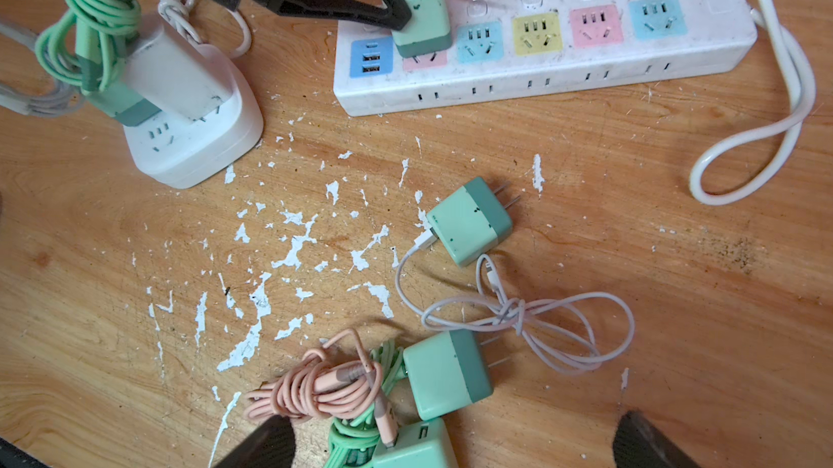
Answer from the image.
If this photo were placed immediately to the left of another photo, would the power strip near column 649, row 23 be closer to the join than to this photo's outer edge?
yes
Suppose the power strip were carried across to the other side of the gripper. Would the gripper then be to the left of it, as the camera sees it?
no
